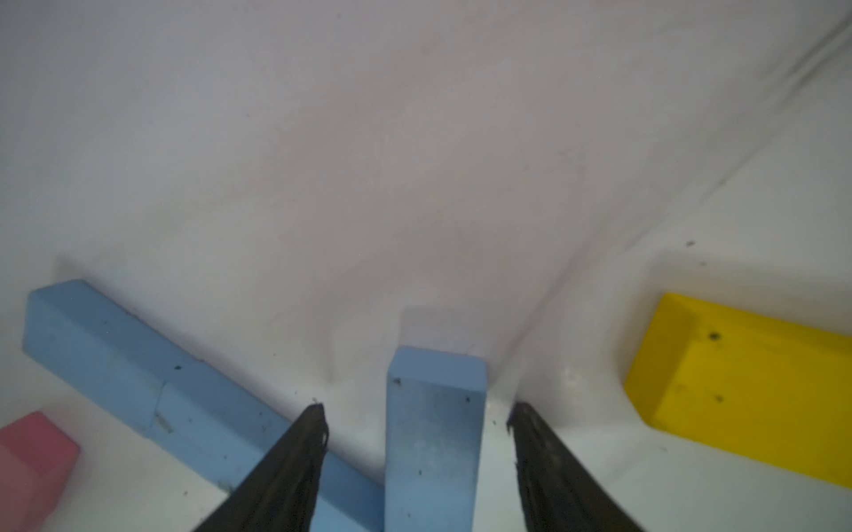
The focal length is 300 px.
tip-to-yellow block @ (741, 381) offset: 77 millimeters right, 31 millimeters up, 11 millimeters back.
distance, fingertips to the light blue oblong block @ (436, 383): 20 millimeters.
